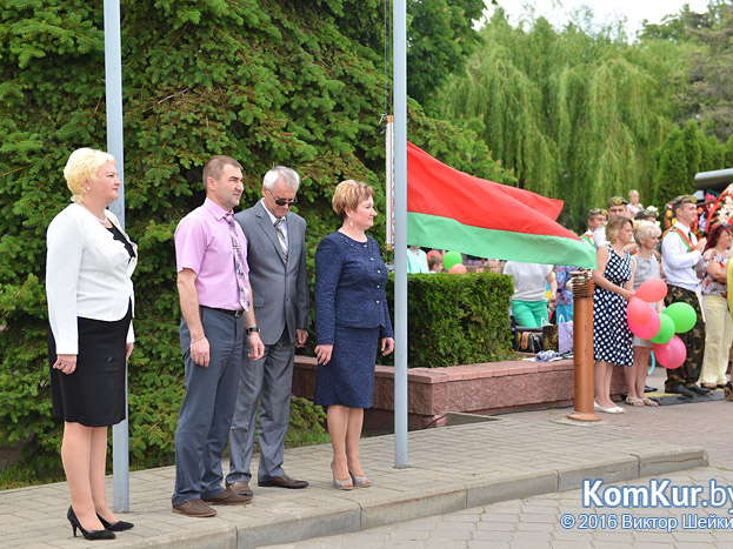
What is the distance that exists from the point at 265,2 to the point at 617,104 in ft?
64.9

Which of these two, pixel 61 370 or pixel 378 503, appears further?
pixel 378 503

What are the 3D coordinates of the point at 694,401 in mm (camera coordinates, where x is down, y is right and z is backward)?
(1429, 3690, -11295)

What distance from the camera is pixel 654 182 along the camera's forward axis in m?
28.6

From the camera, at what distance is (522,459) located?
7496 millimetres

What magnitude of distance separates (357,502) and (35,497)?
2.06 metres

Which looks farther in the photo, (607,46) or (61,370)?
(607,46)

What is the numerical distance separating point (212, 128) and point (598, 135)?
20.1m

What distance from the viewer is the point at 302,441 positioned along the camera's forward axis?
8909 mm

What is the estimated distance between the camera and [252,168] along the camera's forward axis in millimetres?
8881

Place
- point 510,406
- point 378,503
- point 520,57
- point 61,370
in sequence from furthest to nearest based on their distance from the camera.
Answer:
point 520,57, point 510,406, point 378,503, point 61,370

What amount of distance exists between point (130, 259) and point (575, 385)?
549 cm

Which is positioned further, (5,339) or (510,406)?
(510,406)

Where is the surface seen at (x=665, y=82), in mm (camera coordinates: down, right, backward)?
(-5955, 9279, -31188)

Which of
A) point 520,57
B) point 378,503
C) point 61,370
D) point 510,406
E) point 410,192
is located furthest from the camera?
point 520,57

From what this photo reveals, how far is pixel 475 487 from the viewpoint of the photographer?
659cm

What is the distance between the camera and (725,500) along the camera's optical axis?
683 cm

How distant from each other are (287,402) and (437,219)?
203 cm

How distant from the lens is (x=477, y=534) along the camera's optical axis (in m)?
5.90

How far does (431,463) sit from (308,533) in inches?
71.0

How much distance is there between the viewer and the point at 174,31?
8.62m

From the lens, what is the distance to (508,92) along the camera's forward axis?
2659cm

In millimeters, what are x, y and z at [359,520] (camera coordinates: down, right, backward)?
(1471, -42, -5988)
